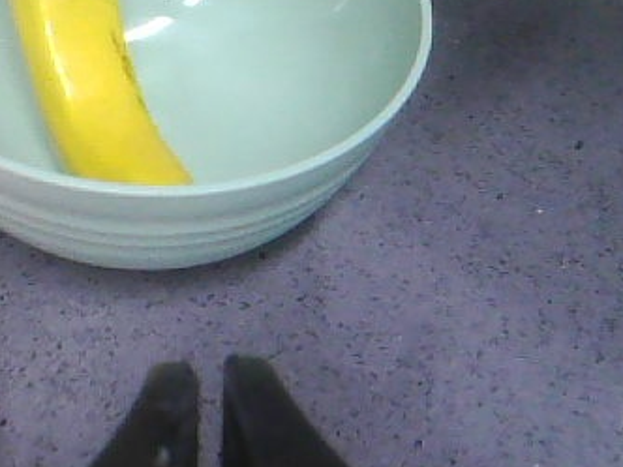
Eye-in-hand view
closest to cam between the point at (226,235) and the point at (389,297)?
=> the point at (226,235)
distance camera the point at (550,126)
Give it in cm.
=> That's 45.8 cm.
which one is more distant the point at (455,100) or the point at (421,329)
=> The farther one is the point at (455,100).
Between the point at (550,126) and the point at (393,289), how far is it in cm?
=> Approximately 13.8 cm.
